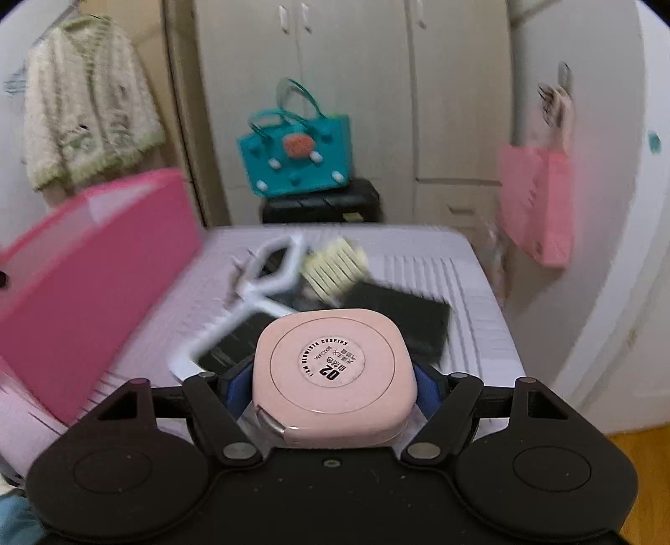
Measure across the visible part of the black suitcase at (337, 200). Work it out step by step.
Physical size ≈ 34.2 cm
Endpoints: (263, 201), (379, 200)
Size in pixels = √((379 - 263)² + (201 - 200)²) = 116 px
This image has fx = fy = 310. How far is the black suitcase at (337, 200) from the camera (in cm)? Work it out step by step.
Depth = focal length · physical size / size in pixels = 310 · 34.2 / 116 = 91.4 cm
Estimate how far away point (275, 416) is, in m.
0.10
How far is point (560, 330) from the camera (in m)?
0.59
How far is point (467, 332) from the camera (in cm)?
22.8
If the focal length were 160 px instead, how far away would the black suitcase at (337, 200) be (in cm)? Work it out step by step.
Depth = focal length · physical size / size in pixels = 160 · 34.2 / 116 = 47.2 cm
